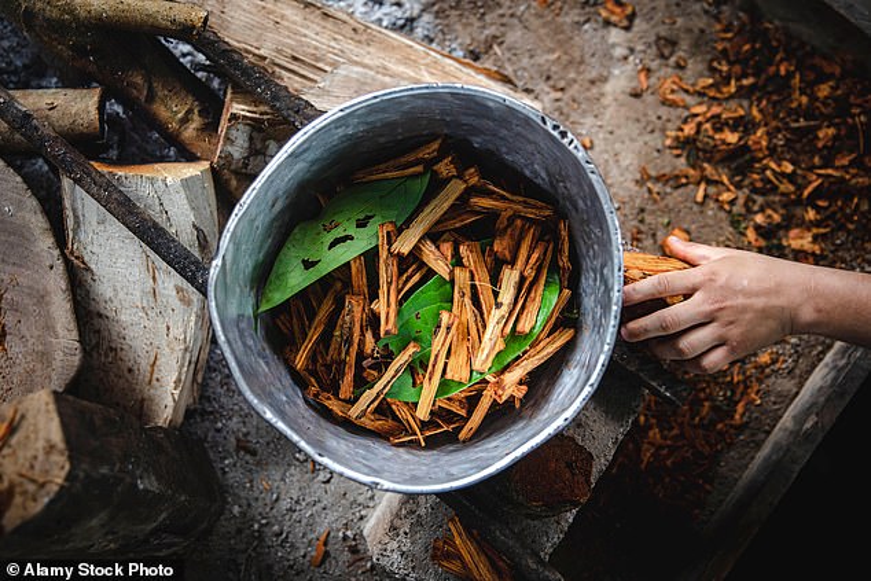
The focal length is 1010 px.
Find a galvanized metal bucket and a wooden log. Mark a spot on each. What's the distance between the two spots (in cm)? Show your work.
Galvanized metal bucket: at (366, 147), depth ≈ 80.3 cm
Wooden log: at (142, 291), depth ≈ 92.3 cm
Gap across the image ≈ 24.2 cm
Depth gap = 92.3 - 80.3 = 12.0 cm
Total distance = sqrt(gap across the image^2 + depth gap^2) = sqrt(24.2^2 + 12.0^2) = 27.0 cm
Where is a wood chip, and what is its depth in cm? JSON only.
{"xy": [462, 328], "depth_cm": 80.6}
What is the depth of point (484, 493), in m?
0.887
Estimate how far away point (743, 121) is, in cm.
108.0
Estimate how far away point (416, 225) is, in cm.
81.2
